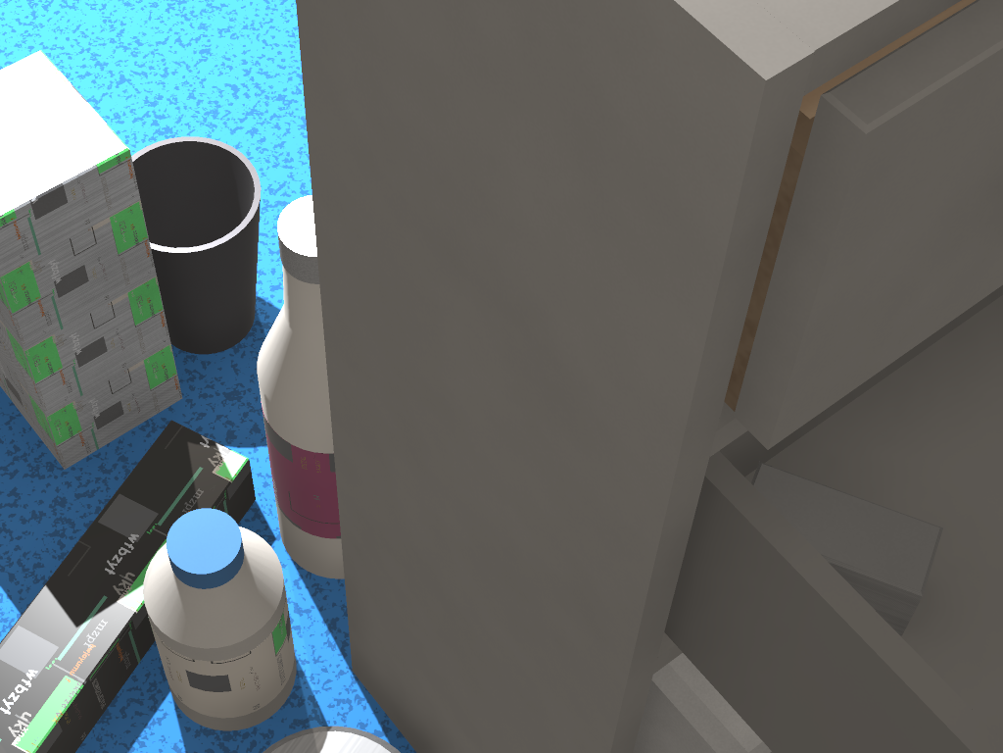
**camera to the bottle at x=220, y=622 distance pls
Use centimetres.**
71.2

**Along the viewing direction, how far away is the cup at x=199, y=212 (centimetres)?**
88.9

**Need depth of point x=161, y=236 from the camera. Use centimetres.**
88.9

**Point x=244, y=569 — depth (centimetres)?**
71.3

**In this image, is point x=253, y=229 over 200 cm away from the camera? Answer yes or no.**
no

